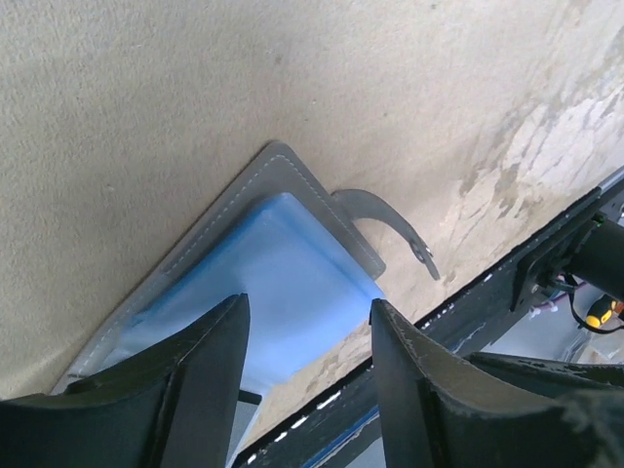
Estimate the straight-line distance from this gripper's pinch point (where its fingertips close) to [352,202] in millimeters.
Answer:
55

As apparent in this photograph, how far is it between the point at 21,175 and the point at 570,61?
0.888 ft

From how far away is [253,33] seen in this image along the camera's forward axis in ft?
0.391

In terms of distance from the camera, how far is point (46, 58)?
0.095 m

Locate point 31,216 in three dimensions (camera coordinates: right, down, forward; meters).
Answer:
(-0.072, -0.004, 0.110)

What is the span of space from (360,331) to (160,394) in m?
0.190

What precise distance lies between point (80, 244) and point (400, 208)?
141 millimetres

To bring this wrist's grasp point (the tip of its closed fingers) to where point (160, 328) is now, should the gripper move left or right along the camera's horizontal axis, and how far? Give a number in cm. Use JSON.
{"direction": "left", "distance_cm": 5.0}

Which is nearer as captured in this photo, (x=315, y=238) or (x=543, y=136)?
(x=315, y=238)

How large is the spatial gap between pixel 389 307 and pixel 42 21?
11.4 centimetres

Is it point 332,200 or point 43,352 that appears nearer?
point 43,352

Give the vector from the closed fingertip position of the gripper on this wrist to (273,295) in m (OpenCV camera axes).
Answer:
(-0.014, -0.001, 0.018)

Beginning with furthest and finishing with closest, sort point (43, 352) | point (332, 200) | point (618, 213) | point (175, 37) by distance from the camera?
point (618, 213) > point (332, 200) > point (43, 352) > point (175, 37)

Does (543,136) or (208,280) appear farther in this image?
(543,136)

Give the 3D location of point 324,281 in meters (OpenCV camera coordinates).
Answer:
(0.005, 0.020, 0.174)

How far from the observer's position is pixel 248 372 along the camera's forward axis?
188 mm

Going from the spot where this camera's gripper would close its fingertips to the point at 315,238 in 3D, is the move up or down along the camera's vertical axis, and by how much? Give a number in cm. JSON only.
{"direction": "up", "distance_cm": 2.4}

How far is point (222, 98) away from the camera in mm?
124

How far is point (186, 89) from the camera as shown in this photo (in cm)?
11.6

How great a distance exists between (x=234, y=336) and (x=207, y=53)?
80mm

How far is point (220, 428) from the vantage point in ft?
0.362

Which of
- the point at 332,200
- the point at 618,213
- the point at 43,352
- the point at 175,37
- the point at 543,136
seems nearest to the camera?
the point at 175,37

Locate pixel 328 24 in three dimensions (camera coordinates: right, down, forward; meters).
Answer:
(0.005, -0.066, 0.131)

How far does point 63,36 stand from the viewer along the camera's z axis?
9.5 centimetres

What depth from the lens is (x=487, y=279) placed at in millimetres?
328

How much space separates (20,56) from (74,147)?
0.074 feet

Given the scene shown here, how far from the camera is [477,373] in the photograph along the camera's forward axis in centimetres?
8.3
